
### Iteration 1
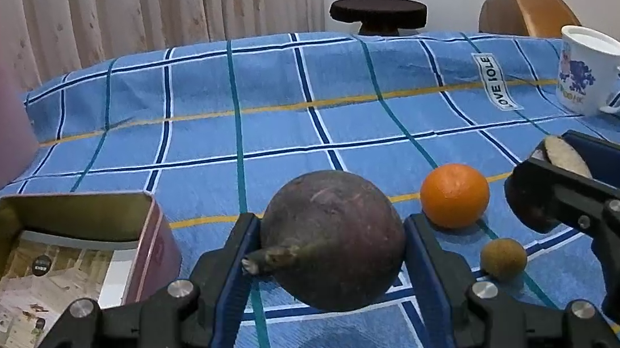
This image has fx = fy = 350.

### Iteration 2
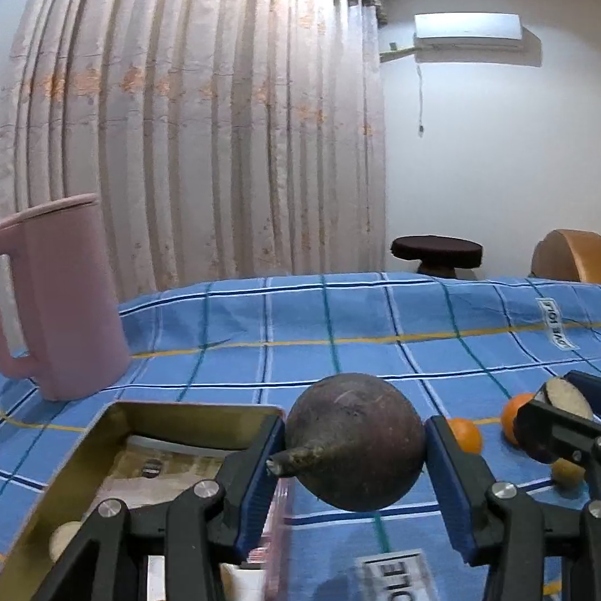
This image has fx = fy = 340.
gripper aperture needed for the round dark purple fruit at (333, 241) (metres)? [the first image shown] 0.048 m
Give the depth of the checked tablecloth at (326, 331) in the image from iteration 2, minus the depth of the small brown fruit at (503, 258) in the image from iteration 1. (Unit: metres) 0.240 m
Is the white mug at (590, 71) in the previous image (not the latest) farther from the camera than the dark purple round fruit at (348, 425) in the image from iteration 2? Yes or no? yes
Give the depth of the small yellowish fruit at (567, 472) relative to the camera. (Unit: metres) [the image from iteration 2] 0.186 m
